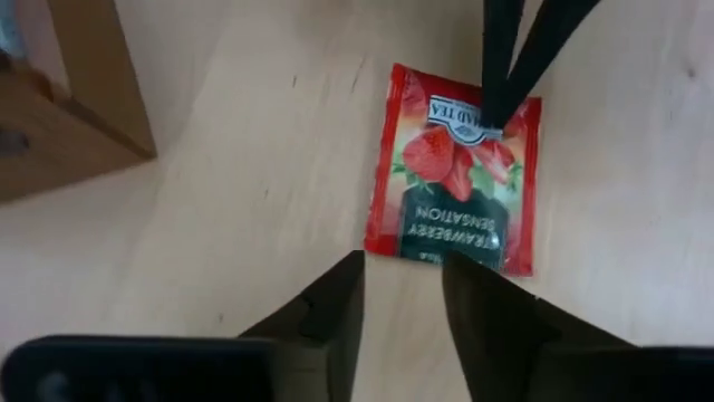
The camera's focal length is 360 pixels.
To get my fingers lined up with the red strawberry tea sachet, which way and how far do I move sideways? Right by 2.7 cm.
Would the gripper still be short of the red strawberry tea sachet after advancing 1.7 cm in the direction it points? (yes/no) Yes.
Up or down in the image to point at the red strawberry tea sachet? Up.
